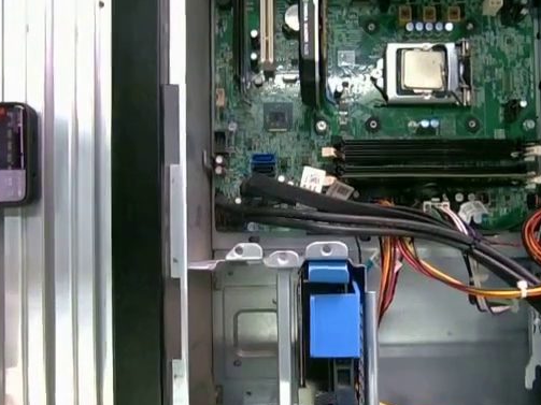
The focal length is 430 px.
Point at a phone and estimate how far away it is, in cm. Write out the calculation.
Pixel: (1, 128)
Endpoints: (3, 103), (3, 205)
Apparent span = 205 − 103 = 102 px
True span ≈ 7.8 cm
Distance = focal length × true span / apparent span = 430 × 7.8 / 102 = 32.9 cm
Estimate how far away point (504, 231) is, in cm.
32.5
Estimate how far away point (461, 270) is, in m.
0.333
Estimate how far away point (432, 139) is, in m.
0.313
